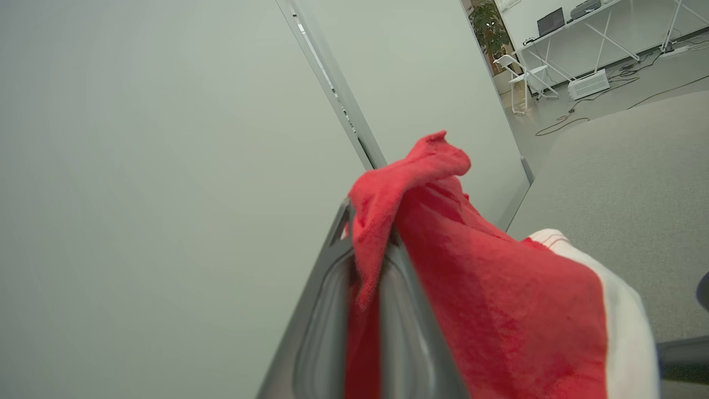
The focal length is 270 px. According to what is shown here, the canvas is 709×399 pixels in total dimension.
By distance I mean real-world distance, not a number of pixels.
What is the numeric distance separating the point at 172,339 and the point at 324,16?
791 millimetres

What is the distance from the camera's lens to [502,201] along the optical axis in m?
1.180

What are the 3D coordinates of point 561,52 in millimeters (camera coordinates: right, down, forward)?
(2372, -1586, 3010)

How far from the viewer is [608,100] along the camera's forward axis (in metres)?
2.186

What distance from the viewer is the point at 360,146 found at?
74.4 cm

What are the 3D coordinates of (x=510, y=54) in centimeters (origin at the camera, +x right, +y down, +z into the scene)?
(193.4, -169.9, 329.5)

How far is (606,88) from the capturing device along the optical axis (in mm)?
2395

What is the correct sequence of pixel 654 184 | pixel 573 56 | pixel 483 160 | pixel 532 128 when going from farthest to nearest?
pixel 573 56 → pixel 532 128 → pixel 483 160 → pixel 654 184

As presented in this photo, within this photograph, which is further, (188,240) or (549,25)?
(549,25)

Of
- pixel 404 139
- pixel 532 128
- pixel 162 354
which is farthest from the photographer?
pixel 532 128

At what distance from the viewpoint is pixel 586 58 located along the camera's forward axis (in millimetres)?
2892

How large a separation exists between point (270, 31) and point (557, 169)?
34.86 inches

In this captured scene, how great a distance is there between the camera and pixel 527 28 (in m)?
3.124

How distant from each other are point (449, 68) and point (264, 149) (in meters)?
0.854

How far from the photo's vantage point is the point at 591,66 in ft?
9.486

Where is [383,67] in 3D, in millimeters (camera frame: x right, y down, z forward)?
(85, -379, 831)

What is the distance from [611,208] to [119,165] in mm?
903

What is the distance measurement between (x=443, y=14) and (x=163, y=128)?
1135mm

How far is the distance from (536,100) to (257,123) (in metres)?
3.806

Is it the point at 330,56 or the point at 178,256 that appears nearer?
the point at 178,256

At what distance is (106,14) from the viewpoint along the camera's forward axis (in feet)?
1.299

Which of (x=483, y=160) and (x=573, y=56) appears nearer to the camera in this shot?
(x=483, y=160)

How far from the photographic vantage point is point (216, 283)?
464 millimetres
